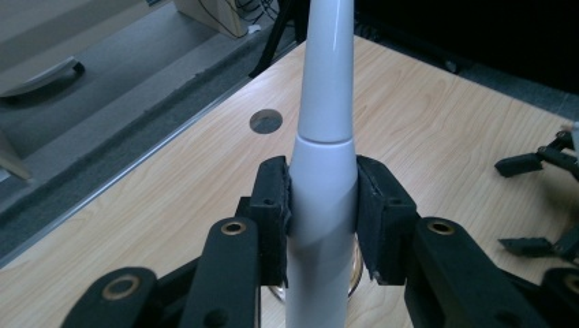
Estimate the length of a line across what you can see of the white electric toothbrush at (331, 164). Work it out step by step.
Real size ≈ 2.0 cm
Opposite edges: (291, 163), (355, 165)
Size in the image = sqrt((355 - 291)^2 + (165 - 163)^2) = 64 px
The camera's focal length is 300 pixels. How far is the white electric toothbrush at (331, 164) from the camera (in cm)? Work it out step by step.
Distance = focal length * real size / size in the image = 300 * 2.0 / 64 = 9.4 cm
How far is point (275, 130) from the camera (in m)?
0.431
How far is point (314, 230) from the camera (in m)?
0.094
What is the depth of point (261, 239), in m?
0.077
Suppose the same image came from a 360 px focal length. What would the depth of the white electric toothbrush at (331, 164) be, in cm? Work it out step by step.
Distance = focal length * real size / size in the image = 360 * 2.0 / 64 = 11.2 cm
